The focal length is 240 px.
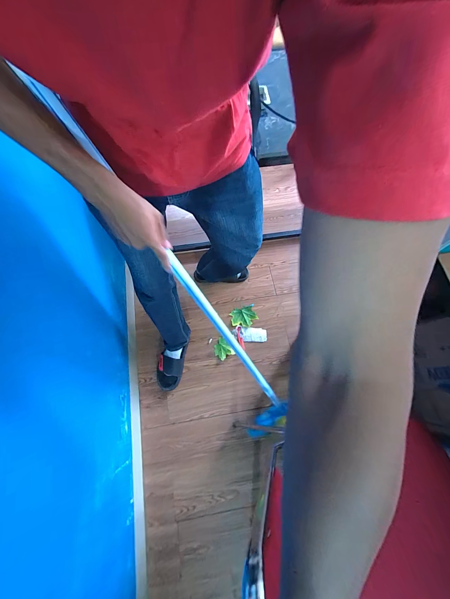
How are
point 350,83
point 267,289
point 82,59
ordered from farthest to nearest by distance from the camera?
point 267,289, point 82,59, point 350,83

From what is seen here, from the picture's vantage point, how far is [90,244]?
87.1 centimetres

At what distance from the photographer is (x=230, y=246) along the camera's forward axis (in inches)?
30.20

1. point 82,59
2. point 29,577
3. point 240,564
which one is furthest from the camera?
point 240,564

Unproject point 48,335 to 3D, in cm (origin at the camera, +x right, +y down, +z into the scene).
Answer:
(-43.5, 8.8, 60.2)

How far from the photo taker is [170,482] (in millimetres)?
1001

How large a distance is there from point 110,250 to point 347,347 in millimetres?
1087

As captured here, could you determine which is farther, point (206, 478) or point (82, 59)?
point (206, 478)

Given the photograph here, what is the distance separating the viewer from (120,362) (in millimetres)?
952

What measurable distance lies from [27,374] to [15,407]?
0.221ft

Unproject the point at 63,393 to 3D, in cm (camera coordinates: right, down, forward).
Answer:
(-41.0, 23.8, 61.8)

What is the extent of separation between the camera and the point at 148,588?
0.870 meters

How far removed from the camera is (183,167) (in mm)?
444

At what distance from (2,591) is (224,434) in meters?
0.752

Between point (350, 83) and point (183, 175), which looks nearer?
point (350, 83)

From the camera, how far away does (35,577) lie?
1.479 ft

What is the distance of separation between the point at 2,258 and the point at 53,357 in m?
0.255

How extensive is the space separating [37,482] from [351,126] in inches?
29.30

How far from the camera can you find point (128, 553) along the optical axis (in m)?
0.774

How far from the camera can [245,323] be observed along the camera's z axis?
3.945 ft

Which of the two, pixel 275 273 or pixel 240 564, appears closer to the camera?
pixel 240 564

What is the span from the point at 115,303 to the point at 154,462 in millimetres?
691

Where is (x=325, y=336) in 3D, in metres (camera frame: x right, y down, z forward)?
(0.056, 0.021, 0.137)
